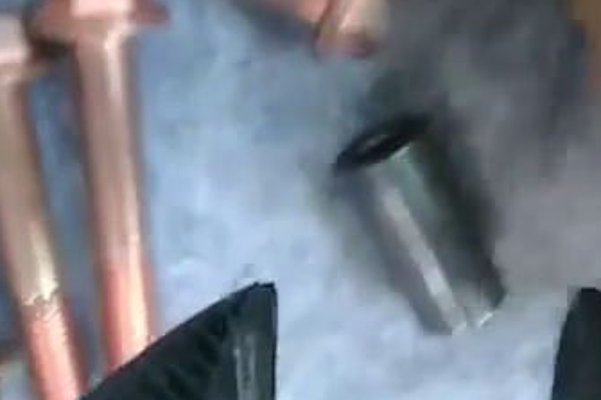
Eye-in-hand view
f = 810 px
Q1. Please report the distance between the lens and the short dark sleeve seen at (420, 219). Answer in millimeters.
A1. Around 142 mm.

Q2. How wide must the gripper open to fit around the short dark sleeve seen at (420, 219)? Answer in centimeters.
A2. Around 2.1 cm.

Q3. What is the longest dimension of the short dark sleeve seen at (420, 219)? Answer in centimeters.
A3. Around 4.2 cm.

